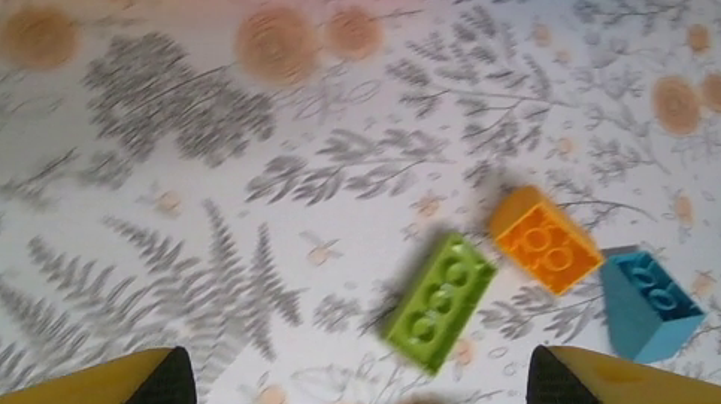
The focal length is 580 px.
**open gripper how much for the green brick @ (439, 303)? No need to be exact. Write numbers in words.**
Four centimetres.

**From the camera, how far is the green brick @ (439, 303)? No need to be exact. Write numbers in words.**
Twenty-nine centimetres.

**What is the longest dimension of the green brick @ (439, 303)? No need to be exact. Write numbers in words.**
Seven centimetres.

